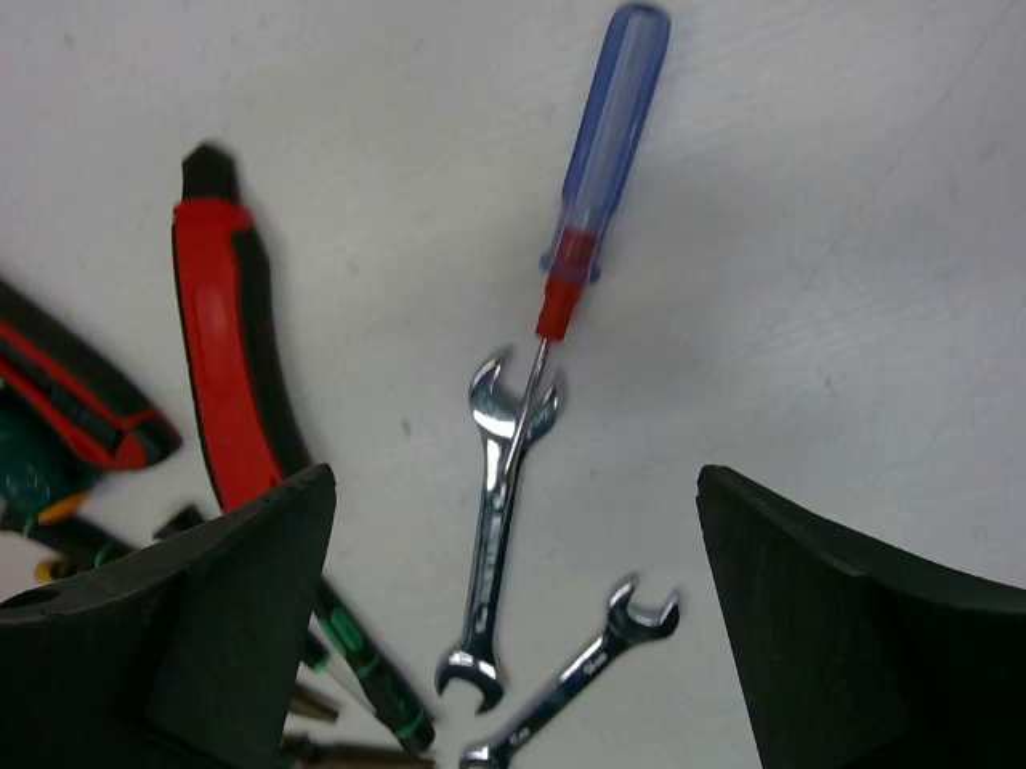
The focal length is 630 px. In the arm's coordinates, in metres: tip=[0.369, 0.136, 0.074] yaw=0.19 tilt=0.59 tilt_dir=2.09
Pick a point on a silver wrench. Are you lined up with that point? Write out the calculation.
Silver wrench: at (472, 664)
Going straight down, the gripper lands at: (566, 385)
Gap right in the image ≈ -0.040 m
Gap up in the image ≈ -0.131 m
Image right, in the arm's axes = (cos(yaw), sin(yaw)) = (cos(0.19), sin(0.19)) = (0.982, 0.189)
Image up, in the arm's axes = (-sin(yaw), cos(yaw)) = (-0.189, 0.982)
Move = gap right × image right + gap up × image up = -0.040 × (0.982, 0.189) + (-0.131) × (-0.189, 0.982) = (-0.015, -0.136) m
New position = tip + move = (0.369, 0.136) + (-0.015, -0.136) = (0.354, 0.000) m
Distance to move = √((-0.015)² + (-0.136)²) = 0.137 m
Lined up (within 0.02 m)? 0.137 ≥ 0.02, so no
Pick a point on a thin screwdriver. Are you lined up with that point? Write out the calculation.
Thin screwdriver: at (629, 68)
Going straight down, the gripper lands at: (566, 385)
Gap right in the image ≈ 0.020 m
Gap up in the image ≈ 0.103 m
Image right, in the arm's axes = (cos(yaw), sin(yaw)) = (cos(0.19), sin(0.19)) = (0.982, 0.189)
Image up, in the arm's axes = (-sin(yaw), cos(yaw)) = (-0.189, 0.982)
Move = gap right × image right + gap up × image up = 0.020 × (0.982, 0.189) + 0.103 × (-0.189, 0.982) = (0.000, 0.105) m
New position = tip + move = (0.369, 0.136) + (0.000, 0.105) = (0.369, 0.241) m
Distance to move = √(0.000² + 0.105²) = 0.105 m
Lined up (within 0.02 m)? 0.105 ≥ 0.02, so no
